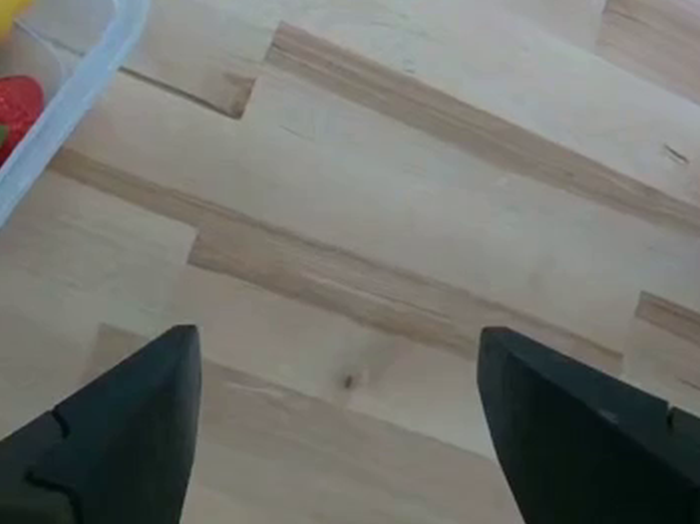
Are the camera and the spot at 395,263 separated by more than 0.1 m? (Y/N)

Y

For this image, determine the depth of the spot at 338,485. In metres, please.

0.249

Give me the range from the camera to the spot at 140,256. In metres, please.

0.232

Which lies at the greater depth: the spot at 42,301 or the spot at 182,363?

spot at 42,301

